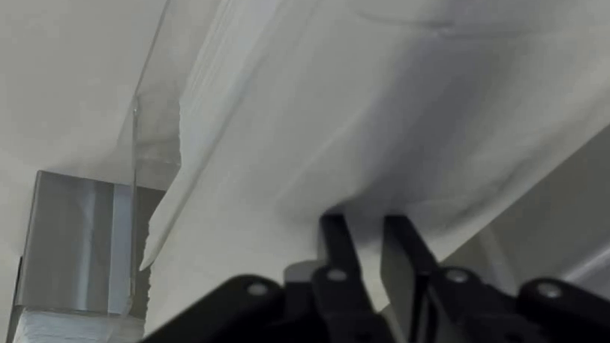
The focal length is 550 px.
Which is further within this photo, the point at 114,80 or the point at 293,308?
the point at 114,80

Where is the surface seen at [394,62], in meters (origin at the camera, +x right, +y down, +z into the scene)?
(0.021, -0.026, 0.136)

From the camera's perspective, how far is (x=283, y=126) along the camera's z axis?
6.08 inches

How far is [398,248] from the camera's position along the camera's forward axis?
0.156m

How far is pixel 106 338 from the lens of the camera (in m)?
0.352

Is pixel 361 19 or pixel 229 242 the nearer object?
pixel 361 19

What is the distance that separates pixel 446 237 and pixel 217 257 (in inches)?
3.11

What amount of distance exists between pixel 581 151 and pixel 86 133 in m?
0.308

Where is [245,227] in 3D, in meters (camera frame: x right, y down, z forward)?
(-0.020, 0.019, 0.181)

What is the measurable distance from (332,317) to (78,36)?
28.4 cm

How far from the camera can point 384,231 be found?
17.4 cm

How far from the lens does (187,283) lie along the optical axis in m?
0.210

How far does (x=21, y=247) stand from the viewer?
0.464 metres

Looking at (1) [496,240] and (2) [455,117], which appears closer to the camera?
(2) [455,117]

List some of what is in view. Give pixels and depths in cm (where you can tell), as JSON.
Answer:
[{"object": "metal napkin holder", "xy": [71, 245], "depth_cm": 38.2}, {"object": "top tissue", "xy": [271, 169], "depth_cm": 16.4}, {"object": "clear-walled box", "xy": [133, 155]}]

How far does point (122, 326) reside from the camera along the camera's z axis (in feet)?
1.183

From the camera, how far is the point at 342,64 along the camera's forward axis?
0.139 metres

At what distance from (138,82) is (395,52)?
26.1cm
